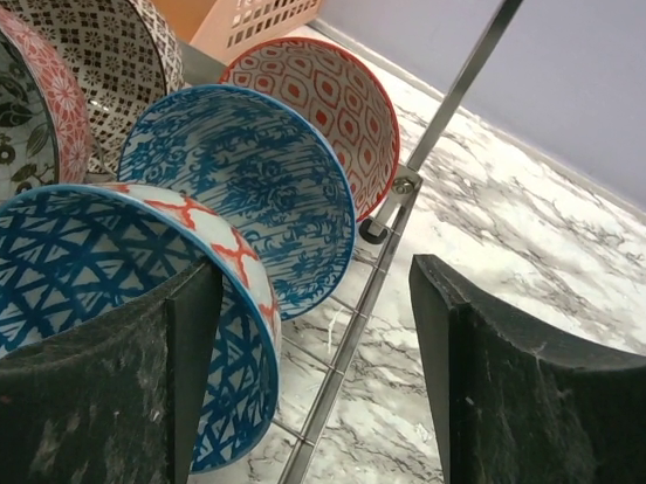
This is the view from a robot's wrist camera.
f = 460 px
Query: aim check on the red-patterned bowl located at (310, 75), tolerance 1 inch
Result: no
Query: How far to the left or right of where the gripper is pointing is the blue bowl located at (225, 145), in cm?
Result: left by 5.2 centimetres
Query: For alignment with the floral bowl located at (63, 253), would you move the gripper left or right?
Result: left
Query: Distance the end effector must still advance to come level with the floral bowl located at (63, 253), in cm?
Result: ~2.1 centimetres
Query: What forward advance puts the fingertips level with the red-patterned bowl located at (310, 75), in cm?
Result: ~16.6 centimetres
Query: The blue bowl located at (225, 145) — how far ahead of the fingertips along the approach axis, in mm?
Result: ~102 millimetres
